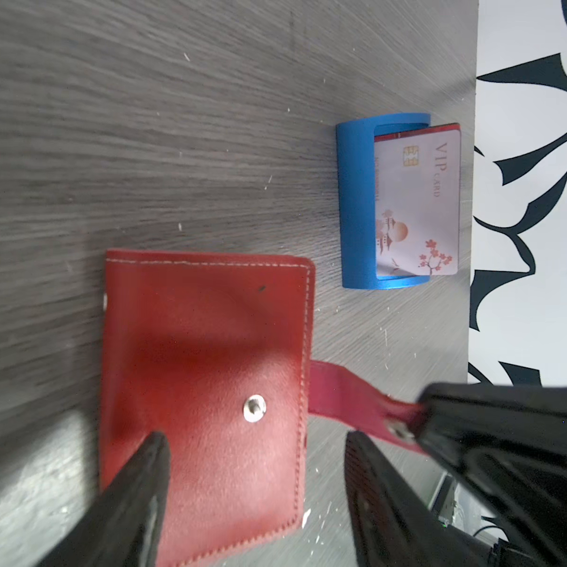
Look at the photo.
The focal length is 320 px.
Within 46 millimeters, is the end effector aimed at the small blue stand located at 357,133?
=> nope
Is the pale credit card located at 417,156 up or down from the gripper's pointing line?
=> up
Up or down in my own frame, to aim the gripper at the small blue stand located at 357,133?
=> up
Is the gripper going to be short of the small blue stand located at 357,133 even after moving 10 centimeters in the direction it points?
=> yep
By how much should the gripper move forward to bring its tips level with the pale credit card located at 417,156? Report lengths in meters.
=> about 0.150 meters
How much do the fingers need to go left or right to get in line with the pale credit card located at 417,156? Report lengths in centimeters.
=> 10.9 centimeters to the right
